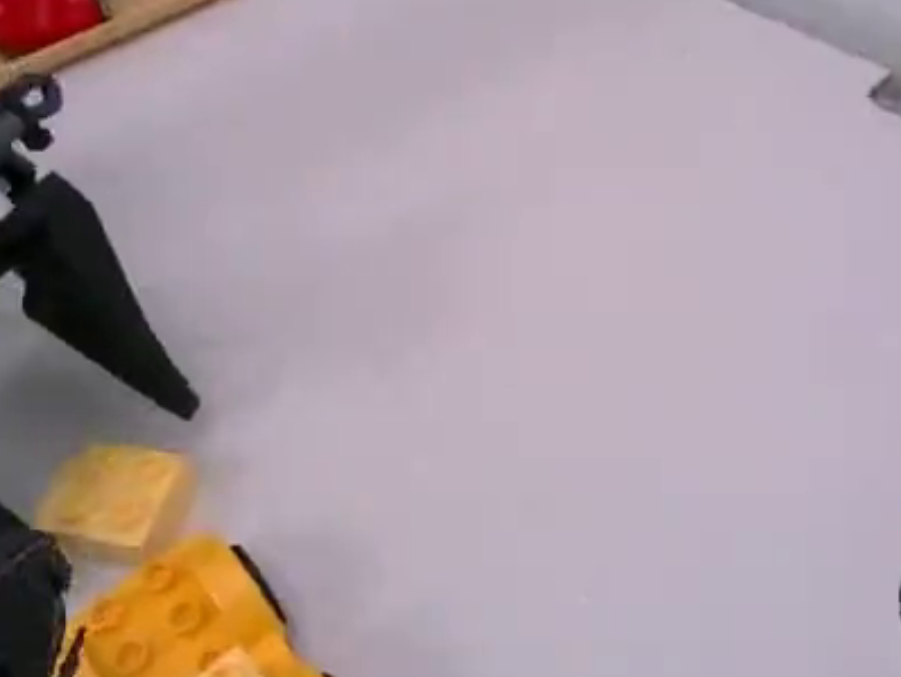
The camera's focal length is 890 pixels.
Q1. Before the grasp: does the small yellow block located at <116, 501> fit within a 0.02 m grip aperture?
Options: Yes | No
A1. No

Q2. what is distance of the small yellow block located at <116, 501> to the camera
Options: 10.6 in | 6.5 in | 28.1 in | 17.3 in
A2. 10.6 in

